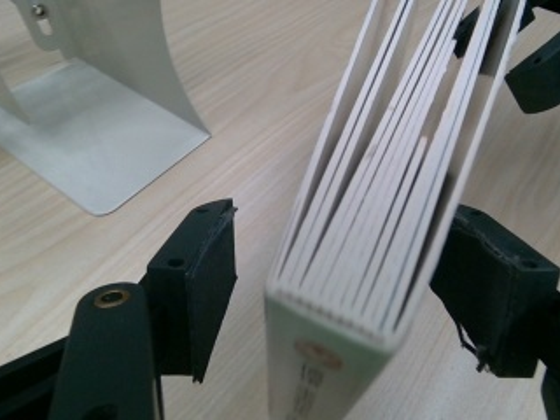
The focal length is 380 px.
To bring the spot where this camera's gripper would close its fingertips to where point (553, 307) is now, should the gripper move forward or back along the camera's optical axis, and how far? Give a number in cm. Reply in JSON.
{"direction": "back", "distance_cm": 5.0}

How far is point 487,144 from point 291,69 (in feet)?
0.51

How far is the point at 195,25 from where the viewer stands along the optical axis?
0.33 m

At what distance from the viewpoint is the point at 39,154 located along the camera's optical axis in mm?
229

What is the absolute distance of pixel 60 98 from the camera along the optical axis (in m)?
0.26

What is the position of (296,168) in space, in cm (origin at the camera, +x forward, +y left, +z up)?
(22.8, -1.0, 2.5)

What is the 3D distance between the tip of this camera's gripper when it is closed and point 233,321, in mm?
80

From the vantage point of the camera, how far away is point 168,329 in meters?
0.07

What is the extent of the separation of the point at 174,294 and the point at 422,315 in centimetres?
13.4

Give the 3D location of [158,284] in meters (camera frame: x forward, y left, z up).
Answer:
(0.073, 0.023, -0.014)

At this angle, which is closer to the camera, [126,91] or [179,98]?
[179,98]

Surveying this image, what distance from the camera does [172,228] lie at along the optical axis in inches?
7.85

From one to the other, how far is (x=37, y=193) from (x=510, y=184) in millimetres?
274

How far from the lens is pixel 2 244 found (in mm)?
192

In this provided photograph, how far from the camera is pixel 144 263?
0.19 m

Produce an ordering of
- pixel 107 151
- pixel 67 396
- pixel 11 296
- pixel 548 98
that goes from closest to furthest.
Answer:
pixel 67 396
pixel 548 98
pixel 11 296
pixel 107 151

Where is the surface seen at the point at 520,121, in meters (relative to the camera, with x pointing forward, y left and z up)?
(0.266, -0.176, 0.065)

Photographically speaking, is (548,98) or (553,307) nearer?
(553,307)

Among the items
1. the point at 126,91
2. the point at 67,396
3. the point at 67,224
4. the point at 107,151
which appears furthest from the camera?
the point at 126,91

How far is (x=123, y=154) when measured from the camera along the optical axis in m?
0.23

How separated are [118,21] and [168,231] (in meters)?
0.13

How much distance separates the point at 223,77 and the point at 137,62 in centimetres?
6.3

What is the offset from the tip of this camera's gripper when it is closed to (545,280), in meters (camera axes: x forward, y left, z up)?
(-0.050, -0.028, -0.006)

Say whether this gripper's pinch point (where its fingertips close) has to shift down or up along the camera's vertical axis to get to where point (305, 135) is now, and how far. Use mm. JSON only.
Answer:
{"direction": "up", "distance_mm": 55}

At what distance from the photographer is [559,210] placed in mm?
214

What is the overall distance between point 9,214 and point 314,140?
174 mm

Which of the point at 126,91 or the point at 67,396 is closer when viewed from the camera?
the point at 67,396
